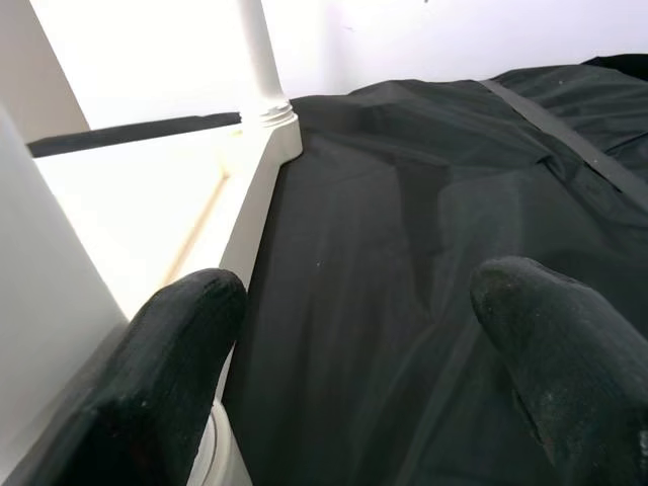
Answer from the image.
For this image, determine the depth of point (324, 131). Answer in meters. Depth: 0.426 meters.
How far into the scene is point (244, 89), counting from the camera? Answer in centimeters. It's roughly 34.7 centimeters from the lens.
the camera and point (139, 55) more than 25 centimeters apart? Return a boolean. true
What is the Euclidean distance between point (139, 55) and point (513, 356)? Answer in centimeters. About 64.1 centimeters apart.
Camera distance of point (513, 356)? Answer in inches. Looks like 3.2 inches.
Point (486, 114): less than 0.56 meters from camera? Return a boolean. true
